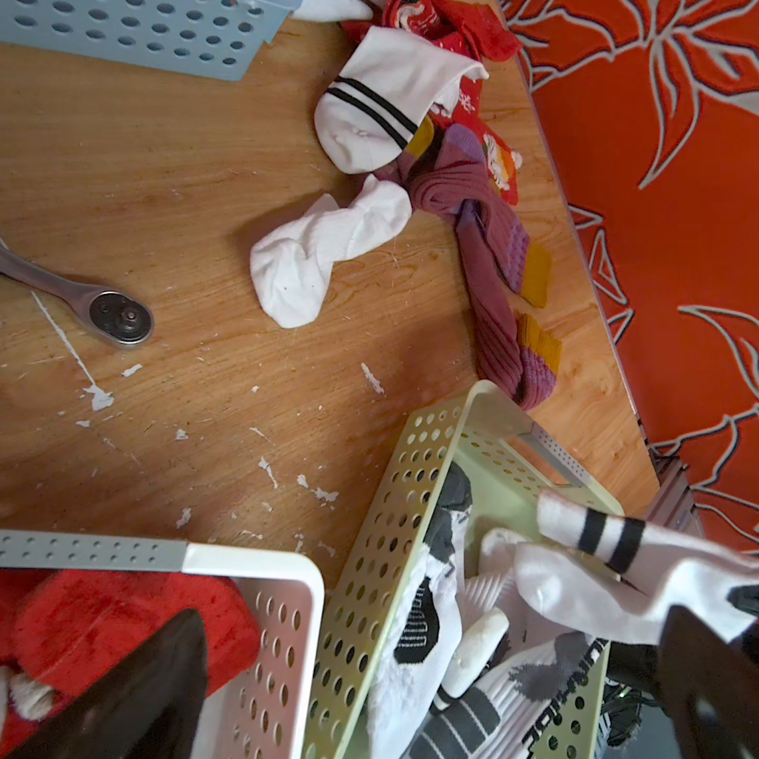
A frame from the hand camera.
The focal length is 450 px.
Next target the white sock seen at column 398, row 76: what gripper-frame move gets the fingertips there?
Left: 2.4 cm, up: 12.5 cm and forward: 34.4 cm.

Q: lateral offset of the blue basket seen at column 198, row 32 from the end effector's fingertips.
Left: 13.7 cm.

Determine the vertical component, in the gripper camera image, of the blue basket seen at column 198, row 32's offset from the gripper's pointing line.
Up: 13.9 cm.

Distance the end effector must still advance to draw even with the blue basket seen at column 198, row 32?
26.1 cm.

